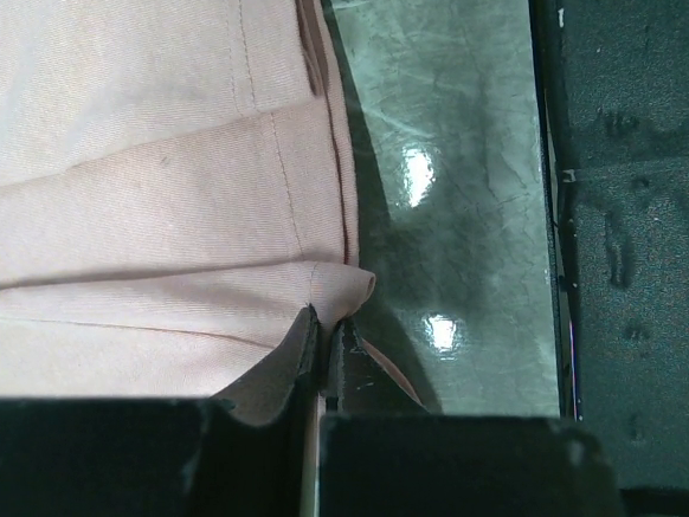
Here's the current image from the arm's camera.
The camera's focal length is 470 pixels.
Input: From the camera's point of view, is the spot at <616, 115> or the spot at <230, 311> farther away?
Output: The spot at <230, 311>
Input: From the camera's point of view, is the spot at <309, 283> or the spot at <301, 46> farther away?
Output: The spot at <309, 283>
Input: From the camera's point of view, is the spot at <43, 516> or the spot at <436, 214> farther away?
Output: The spot at <436, 214>
Input: What distance separates the spot at <504, 402> from the camera? (Unit: cm)
Output: 15.9 centimetres
Input: How far is the spot at <43, 516> to the spot at <309, 283>? (Unit: cm)
Output: 12.7 centimetres
Input: What is the true 3D distance from the spot at <436, 214> to the spot at <504, 402>? (Unit: cm)
Output: 7.0 centimetres
Input: What is the distance between the spot at <230, 311> and the spot at <301, 46>, measured point to point? (Unit: cm)
Output: 9.5 centimetres
